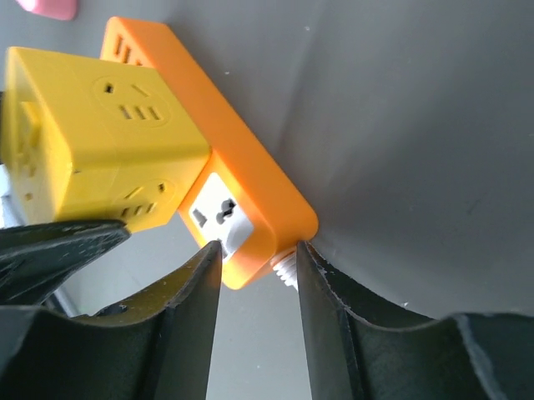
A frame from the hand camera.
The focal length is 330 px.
### If a push sent the yellow plug sliding away from the orange socket strip, which direction would it head from the camera's viewpoint, right or left?
Left

### An instruction says 'move ___ from the orange socket strip to reach the yellow plug' in the camera's view. Which word would make it wrong, left or right?
Right

